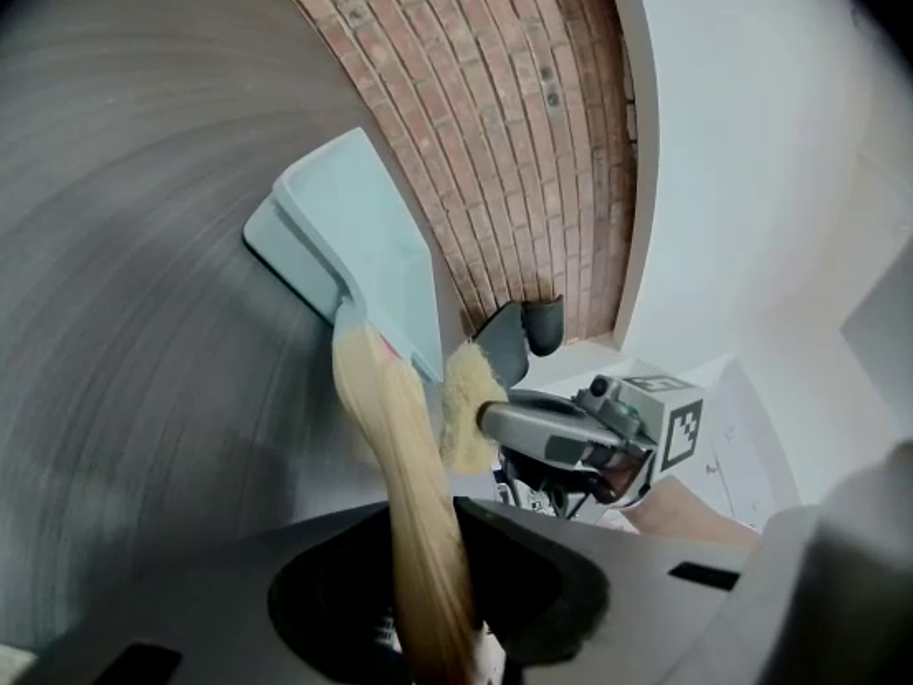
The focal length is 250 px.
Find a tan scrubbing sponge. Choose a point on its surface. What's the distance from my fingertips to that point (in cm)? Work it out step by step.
Where the fingertips would meet: pixel (446, 494), depth ~ 11.0 cm
Tan scrubbing sponge: pixel (470, 384), depth ~ 16.4 cm
Forward = object depth - fingertip depth = 16.4 - 11.0 = 5.4 cm
Right of the fingertips ~ 1.9 cm
Down from the fingertips ~ -5.0 cm
Straight-line distance = sqrt(forward**2 + right**2 + down**2) = sqrt(5.4**2 + 1.9**2 + (-5.0)**2) = 7.6 cm
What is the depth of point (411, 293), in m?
0.228
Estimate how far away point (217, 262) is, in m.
0.072
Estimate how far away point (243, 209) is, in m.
0.086
